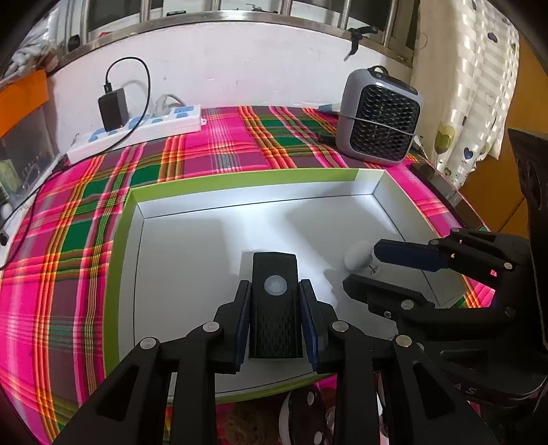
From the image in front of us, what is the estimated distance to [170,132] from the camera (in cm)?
27.0

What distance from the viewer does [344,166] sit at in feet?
0.86

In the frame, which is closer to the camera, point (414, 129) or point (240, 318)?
point (240, 318)

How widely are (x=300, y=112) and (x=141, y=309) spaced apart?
43.9 cm

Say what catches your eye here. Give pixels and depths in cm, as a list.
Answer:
- white box (260, 205): 18.6 cm
- knob (358, 255): 14.0 cm

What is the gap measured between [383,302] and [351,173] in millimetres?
128

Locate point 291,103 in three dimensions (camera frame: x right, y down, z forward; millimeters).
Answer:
(40, -291, 409)

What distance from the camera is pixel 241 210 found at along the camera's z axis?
181mm

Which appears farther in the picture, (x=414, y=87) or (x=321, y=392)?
(x=414, y=87)

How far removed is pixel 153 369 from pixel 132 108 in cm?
46.2

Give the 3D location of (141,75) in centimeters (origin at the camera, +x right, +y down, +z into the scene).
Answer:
(-25.5, -30.3, 26.1)

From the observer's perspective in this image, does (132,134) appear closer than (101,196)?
No

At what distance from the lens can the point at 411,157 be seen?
33.6cm

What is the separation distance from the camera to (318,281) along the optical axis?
0.15m

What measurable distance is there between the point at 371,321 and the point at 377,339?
6.6 cm

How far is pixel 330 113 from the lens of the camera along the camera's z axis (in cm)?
40.9

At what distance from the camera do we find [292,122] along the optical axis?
13.60 inches

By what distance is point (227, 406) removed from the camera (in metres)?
0.09
